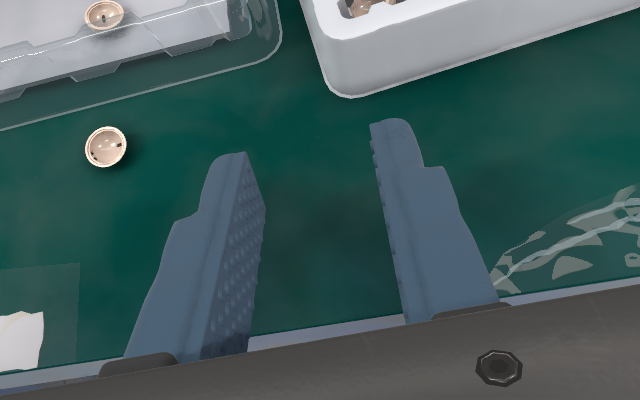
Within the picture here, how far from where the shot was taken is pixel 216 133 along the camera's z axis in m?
0.200

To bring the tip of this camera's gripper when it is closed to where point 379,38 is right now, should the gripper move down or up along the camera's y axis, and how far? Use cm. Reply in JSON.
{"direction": "up", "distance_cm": 4.2}

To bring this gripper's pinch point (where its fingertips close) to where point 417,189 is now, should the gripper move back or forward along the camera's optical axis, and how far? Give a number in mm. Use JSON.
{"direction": "back", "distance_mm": 41}

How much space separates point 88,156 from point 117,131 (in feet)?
0.046

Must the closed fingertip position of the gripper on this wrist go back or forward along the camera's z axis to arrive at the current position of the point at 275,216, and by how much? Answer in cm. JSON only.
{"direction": "forward", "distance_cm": 3.0}

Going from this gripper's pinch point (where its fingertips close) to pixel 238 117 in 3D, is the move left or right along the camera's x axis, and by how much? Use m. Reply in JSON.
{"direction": "left", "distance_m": 0.029}

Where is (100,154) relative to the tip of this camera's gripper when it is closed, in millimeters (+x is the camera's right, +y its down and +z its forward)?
(-81, -8, 51)

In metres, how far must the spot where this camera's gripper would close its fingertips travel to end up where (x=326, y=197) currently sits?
0.030

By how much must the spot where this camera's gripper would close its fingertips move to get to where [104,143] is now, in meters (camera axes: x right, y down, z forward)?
(-0.080, -0.012, 0.053)

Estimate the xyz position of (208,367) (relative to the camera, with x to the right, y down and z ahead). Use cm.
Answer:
(-1.4, 2.1, 6.7)

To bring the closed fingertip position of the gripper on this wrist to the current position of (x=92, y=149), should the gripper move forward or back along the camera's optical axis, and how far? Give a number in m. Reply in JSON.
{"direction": "forward", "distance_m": 0.050}

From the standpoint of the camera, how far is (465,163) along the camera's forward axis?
6.97 inches

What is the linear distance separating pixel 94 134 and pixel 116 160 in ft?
0.047

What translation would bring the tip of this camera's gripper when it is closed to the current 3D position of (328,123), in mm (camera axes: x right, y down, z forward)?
(4, -18, 40)

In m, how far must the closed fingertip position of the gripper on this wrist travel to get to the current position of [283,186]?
0.036

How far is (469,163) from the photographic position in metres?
0.177

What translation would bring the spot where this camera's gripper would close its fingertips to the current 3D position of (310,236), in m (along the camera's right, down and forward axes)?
(-0.002, 0.021, 0.025)

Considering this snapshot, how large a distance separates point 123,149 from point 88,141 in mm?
14

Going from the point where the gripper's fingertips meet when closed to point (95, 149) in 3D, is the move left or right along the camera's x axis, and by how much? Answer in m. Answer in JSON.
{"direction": "left", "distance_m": 0.082}

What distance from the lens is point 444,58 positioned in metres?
0.188
